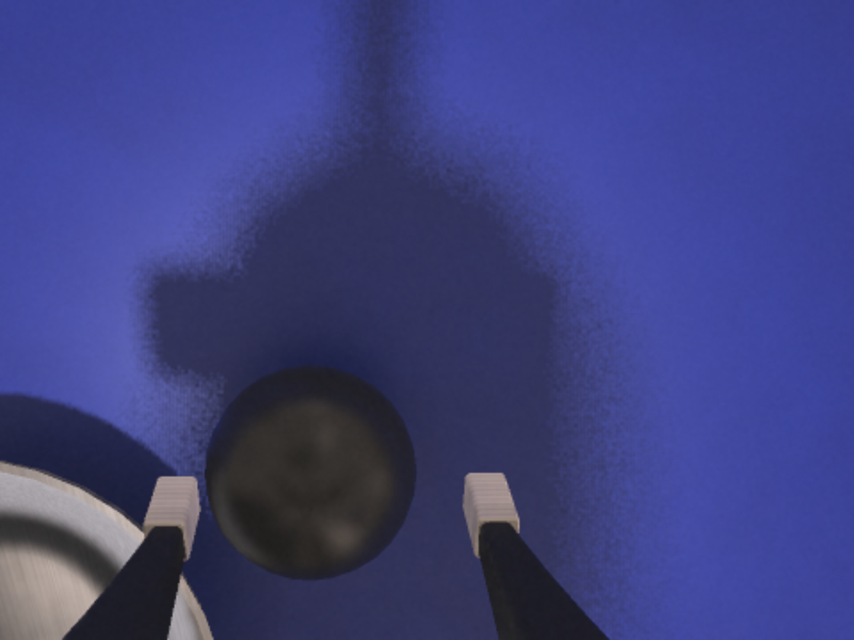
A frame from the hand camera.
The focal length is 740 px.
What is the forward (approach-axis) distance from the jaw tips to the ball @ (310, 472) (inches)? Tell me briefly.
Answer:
The gripper's remaining advance to be level with the ball @ (310, 472) is 0.9 inches.
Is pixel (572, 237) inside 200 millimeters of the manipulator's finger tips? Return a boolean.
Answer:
True
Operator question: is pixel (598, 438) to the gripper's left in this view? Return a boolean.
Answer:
False
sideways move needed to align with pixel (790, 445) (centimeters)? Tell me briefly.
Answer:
The side-to-side move that centers the gripper on pixel (790, 445) is 16.6 centimeters right.
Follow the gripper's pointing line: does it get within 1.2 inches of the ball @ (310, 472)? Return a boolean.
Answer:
True
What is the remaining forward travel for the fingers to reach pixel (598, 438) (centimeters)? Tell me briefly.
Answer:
The remaining forward travel before the fingers are even with pixel (598, 438) is 7.9 centimeters.
